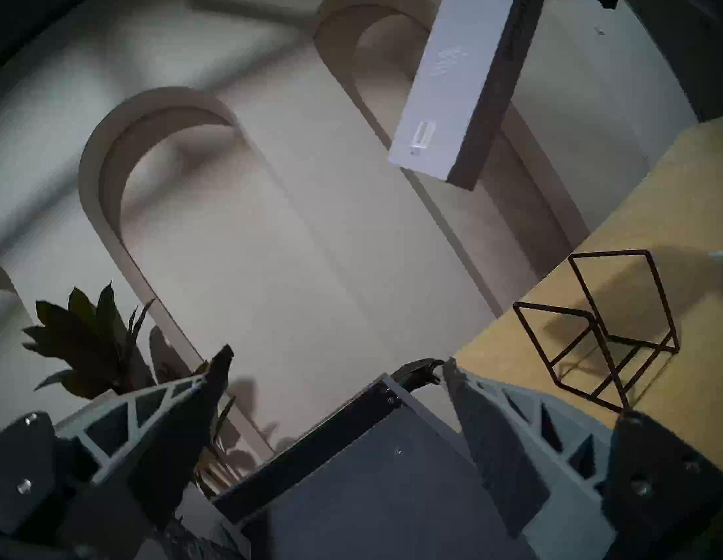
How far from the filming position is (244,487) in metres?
0.414

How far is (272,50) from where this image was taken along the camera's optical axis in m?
1.384

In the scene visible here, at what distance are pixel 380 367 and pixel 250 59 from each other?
162.2cm

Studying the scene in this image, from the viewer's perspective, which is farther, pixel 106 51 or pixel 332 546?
pixel 106 51

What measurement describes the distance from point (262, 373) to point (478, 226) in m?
1.394

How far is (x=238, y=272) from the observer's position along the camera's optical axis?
4.950 ft

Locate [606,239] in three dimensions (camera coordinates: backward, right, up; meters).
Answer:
(-0.677, 0.549, 0.092)

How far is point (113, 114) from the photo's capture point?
1243 millimetres

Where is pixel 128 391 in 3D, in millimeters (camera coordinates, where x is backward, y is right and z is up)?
(-1077, -883, -425)

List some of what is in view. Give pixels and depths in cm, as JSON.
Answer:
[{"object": "tray", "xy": [381, 486], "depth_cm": 34.5}]

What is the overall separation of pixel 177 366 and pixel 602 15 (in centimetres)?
403.5

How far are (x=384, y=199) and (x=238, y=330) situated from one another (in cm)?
93.6

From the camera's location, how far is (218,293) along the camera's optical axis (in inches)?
58.59

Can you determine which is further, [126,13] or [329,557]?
[126,13]

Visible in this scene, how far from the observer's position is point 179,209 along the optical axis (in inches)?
57.18

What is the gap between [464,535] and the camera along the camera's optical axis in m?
0.234

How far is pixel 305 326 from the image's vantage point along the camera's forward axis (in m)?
1.574

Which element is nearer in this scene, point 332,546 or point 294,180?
point 332,546
